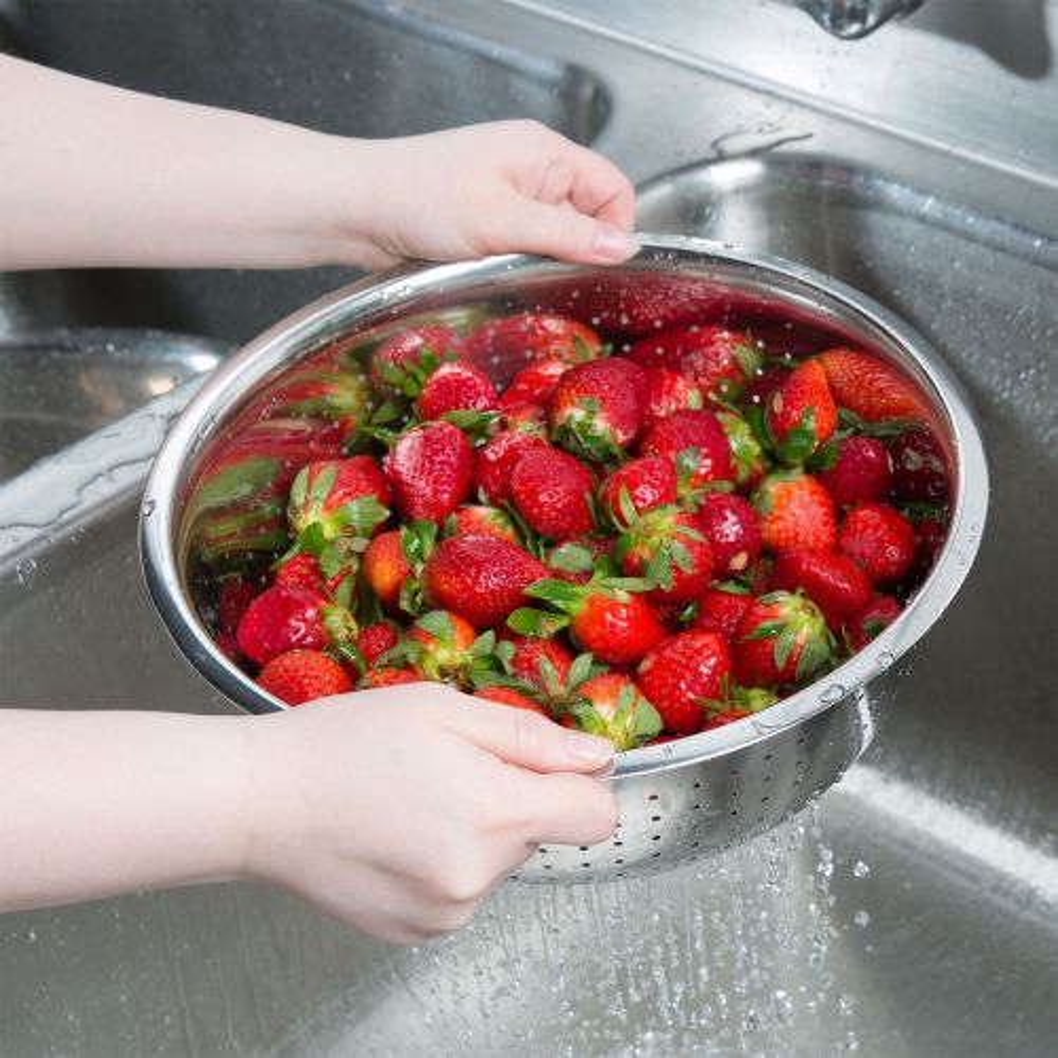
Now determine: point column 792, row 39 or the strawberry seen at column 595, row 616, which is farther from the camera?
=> Comparing how far point column 792, row 39 and the strawberry seen at column 595, row 616 are from the camera, the farther is point column 792, row 39.
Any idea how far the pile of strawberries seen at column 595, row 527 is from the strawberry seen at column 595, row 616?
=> Taking depth into account, the pile of strawberries seen at column 595, row 527 and the strawberry seen at column 595, row 616 are 5 cm apart.
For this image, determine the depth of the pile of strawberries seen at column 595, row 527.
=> Along the camera's viewing axis, the pile of strawberries seen at column 595, row 527 is 93 cm out.
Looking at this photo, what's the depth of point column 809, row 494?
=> The z-distance from the camera to point column 809, row 494 is 93 cm.
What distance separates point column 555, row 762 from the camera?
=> The distance from the camera to point column 555, row 762 is 78 cm.
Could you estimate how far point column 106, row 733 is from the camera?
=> From the look of it, point column 106, row 733 is 78 cm from the camera.
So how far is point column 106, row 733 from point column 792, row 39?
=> The vector from point column 106, row 733 to point column 792, row 39 has a length of 52 cm.
